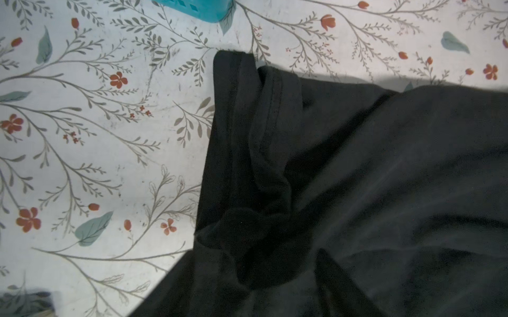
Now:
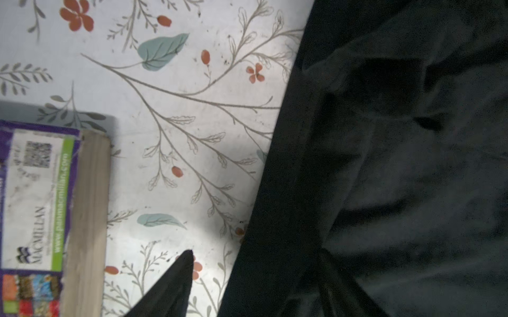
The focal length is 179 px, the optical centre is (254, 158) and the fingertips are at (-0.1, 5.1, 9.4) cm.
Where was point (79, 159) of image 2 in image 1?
out of view
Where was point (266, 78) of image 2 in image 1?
[177, 228]
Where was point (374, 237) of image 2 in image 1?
out of view
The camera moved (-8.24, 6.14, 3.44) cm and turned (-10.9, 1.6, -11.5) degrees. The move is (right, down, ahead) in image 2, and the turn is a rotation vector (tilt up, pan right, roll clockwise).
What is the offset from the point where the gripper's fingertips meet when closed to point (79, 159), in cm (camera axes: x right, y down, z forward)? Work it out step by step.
In image 1: out of view, so can't triangulate
Estimated depth ≈ 9.3 cm
Right of the camera = (x - centre x) · depth / focal length = (79 - 254) · 9.3 / 179 = -9.1 cm
Down from the camera = (y - centre y) · depth / focal length = (159 - 158) · 9.3 / 179 = 0.1 cm
Offset = (right, down, depth) - fingertips = (-9.1, 0.1, 9.3) - (-0.1, 5.1, 9.4) = (-9.0, -5.0, -0.1) cm
Between the fingers? no
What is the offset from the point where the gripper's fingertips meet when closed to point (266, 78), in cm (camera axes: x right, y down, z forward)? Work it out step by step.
In image 1: (177, 228)
Lens distortion: small
Corrected for the turn = (177, 228) rotated by (10.9, -1.6, 11.5) degrees = (166, 176)
Shift in x = 166 - 266 = -100 px
Pixels from centre = 166 - 254 = -88 px
Depth = (focal length · move right - pixels from centre · move ahead) / shift = (179 · (-8.24) - (-88) · 3.44) / (-100) = (-1474.96 - (-302.72)) / (-100) = -1172.24 / (-100) = 11.7 cm
Right of the camera ≈ 0.8 cm
Down from the camera ≈ -4.9 cm
Offset = (right, down, depth) - fingertips = (0.8, -4.9, 11.7) - (-0.1, 5.1, 9.4) = (0.9, -10.0, 2.3) cm
Between the fingers? no
